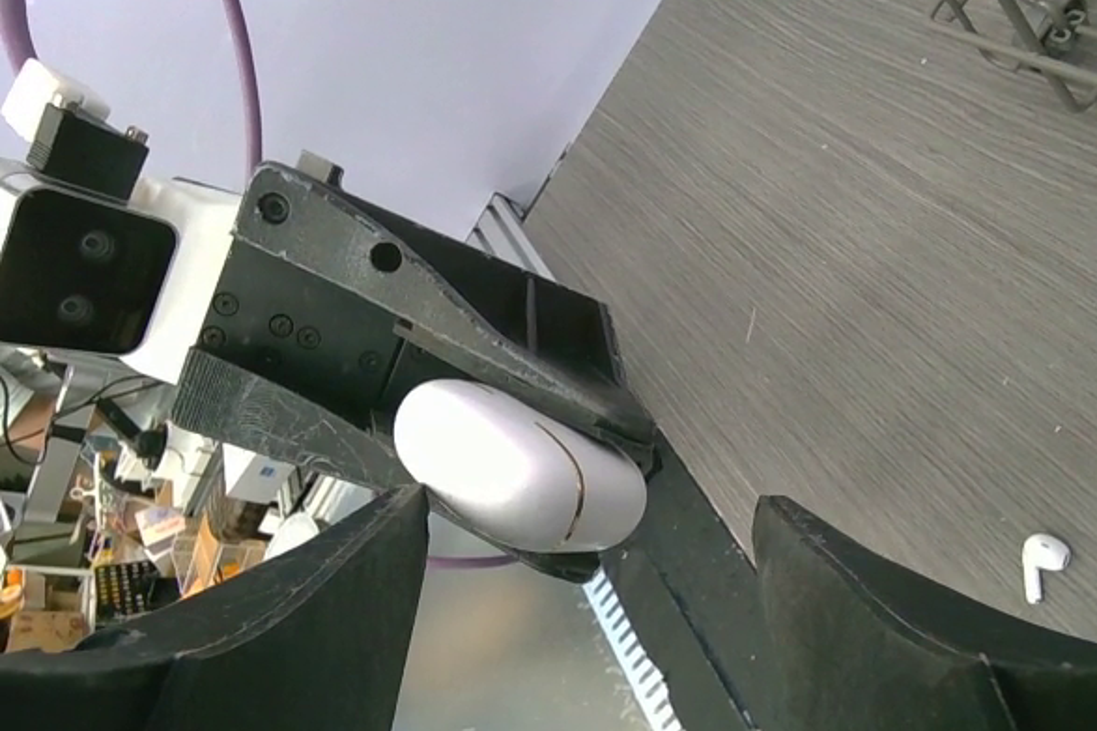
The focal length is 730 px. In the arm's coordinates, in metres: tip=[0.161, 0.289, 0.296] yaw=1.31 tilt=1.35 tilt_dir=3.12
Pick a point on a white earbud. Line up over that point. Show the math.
White earbud: at (1043, 552)
Spot straight below the gripper: (587, 508)
Gap right in the picture: about 0.009 m
Gap up in the picture: about 0.026 m, after correcting for the viewing angle (in raw pixels, the point is below the landing spot)
Picture right, in the arm's axes = (cos(yaw), sin(yaw)) = (cos(1.31), sin(1.31)) = (0.258, 0.966)
Picture up, in the arm's axes = (-sin(yaw), cos(yaw)) = (-0.966, 0.258)
Move = gap right * picture right + gap up * picture up = 0.009 * (0.258, 0.966) + 0.026 * (-0.966, 0.258) = (-0.023, 0.015) m
Goal = tip + move = (0.161, 0.289) + (-0.023, 0.015) = (0.138, 0.304) m
Distance to move = sqrt((-0.023)^2 + 0.015^2) = 0.027 m
Lined up to begin with (within 0.02 m)? 0.027 >= 0.02, so no
